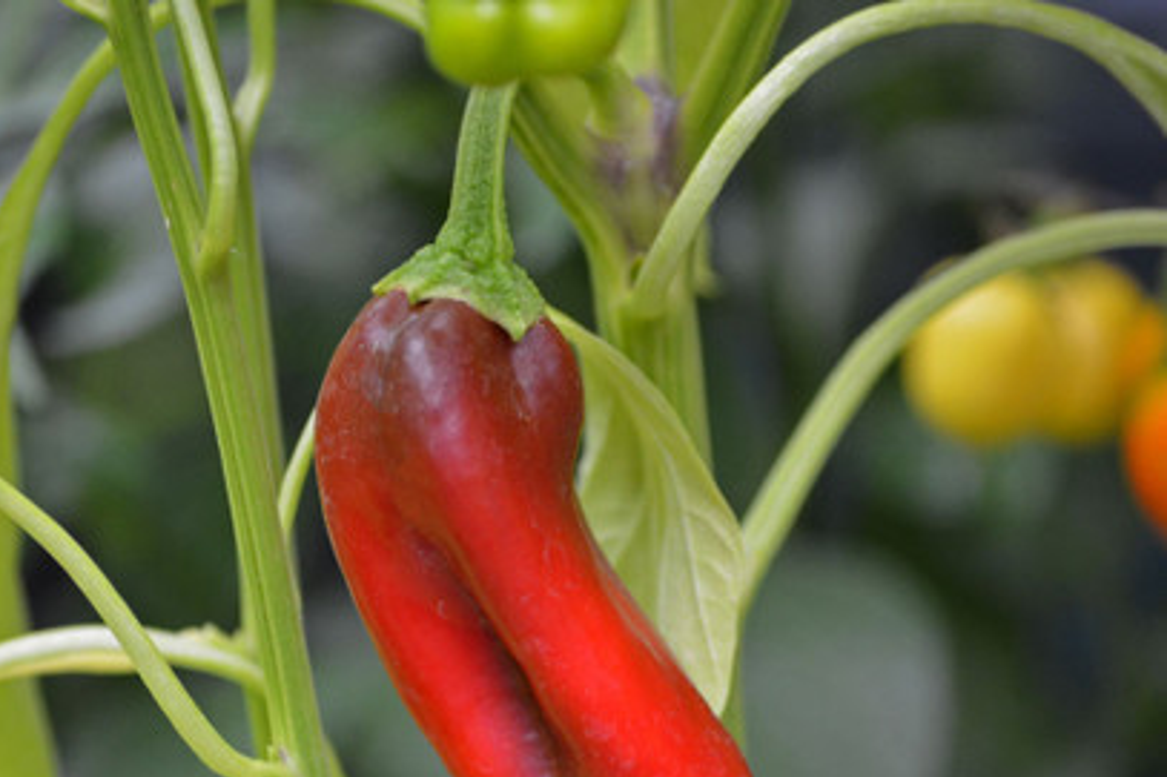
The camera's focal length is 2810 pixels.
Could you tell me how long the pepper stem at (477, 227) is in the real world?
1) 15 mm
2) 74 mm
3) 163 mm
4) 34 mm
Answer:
4) 34 mm
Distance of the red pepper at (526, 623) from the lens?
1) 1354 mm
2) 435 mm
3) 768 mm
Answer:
2) 435 mm
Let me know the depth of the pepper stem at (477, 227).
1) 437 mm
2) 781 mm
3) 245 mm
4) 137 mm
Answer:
1) 437 mm
